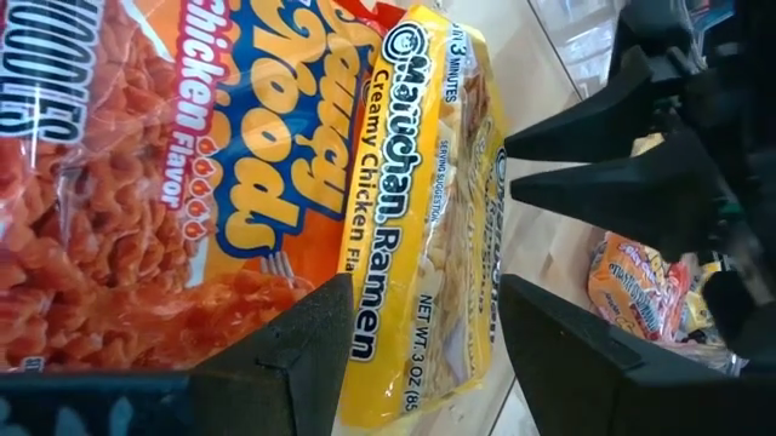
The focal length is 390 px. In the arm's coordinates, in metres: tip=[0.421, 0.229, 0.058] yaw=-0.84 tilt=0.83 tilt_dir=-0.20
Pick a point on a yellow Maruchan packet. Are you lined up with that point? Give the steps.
Yellow Maruchan packet: at (423, 218)
Where the gripper would land if lowered vertically: (427, 290)
Offset right in the image: about 0.001 m
Offset up in the image: about 0.021 m
Image right, in the arm's axes = (cos(yaw), sin(yaw)) = (cos(-0.84), sin(-0.84)) = (0.667, -0.745)
Image up, in the arm's axes = (-sin(yaw), cos(yaw)) = (0.745, 0.667)
Move = offset right * image right + offset up * image up = 0.001 * (0.667, -0.745) + 0.021 * (0.745, 0.667) = (0.016, 0.013) m
Target = tip + move = (0.421, 0.229) + (0.016, 0.013) = (0.437, 0.242) m
Distance to move = sqrt(0.016^2 + 0.013^2) = 0.021 m
Lined up (within 0.02 m)? 0.021 >= 0.02, so no
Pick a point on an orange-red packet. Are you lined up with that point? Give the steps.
Orange-red packet: at (144, 182)
Where the gripper would land if lowered vertically: (427, 290)
Offset right in the image: about -0.067 m
Offset up in the image: about 0.025 m
Image right, in the arm's axes = (cos(yaw), sin(yaw)) = (cos(-0.84), sin(-0.84)) = (0.667, -0.745)
Image up, in the arm's axes = (-sin(yaw), cos(yaw)) = (0.745, 0.667)
Move = offset right * image right + offset up * image up = -0.067 * (0.667, -0.745) + 0.025 * (0.745, 0.667) = (-0.026, 0.067) m
Target = tip + move = (0.421, 0.229) + (-0.026, 0.067) = (0.395, 0.296) m
Distance to move = sqrt((-0.026)^2 + 0.067^2) = 0.072 m
Lined up (within 0.02 m)? 0.072 >= 0.02, so no
